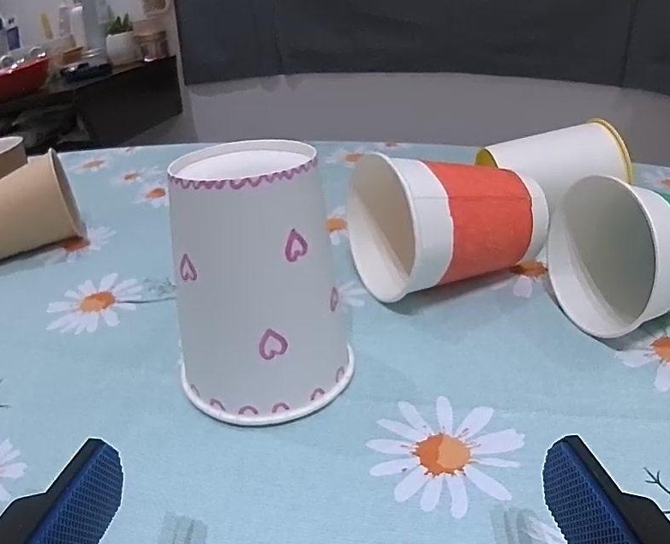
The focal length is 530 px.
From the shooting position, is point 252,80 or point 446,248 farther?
point 252,80

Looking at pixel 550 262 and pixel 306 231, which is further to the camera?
pixel 550 262

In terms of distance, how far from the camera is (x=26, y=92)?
36.13 inches

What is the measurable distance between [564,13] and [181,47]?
790mm

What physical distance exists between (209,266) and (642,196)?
0.176 metres

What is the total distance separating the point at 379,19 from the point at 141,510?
0.965m

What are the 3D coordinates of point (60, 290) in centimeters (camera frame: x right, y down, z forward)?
(-16.8, 1.0, 29.2)

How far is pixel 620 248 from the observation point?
0.257 metres

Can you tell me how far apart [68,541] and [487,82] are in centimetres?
100.9

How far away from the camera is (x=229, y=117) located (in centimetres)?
110.2

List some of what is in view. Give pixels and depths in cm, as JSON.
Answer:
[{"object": "yellow-rimmed cup", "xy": [564, 155], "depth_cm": 30.0}, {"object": "red-banded cup", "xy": [457, 236], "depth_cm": 23.8}, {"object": "green-banded cup", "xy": [641, 262], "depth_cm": 26.2}]

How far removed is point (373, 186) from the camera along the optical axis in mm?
264

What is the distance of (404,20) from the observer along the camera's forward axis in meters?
0.914

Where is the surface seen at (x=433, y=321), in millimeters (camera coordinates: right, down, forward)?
(47, 23, 248)

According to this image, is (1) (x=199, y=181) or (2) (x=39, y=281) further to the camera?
(2) (x=39, y=281)

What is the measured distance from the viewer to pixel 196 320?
18.3 cm

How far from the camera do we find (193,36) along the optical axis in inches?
40.64

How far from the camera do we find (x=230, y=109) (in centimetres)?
109.3
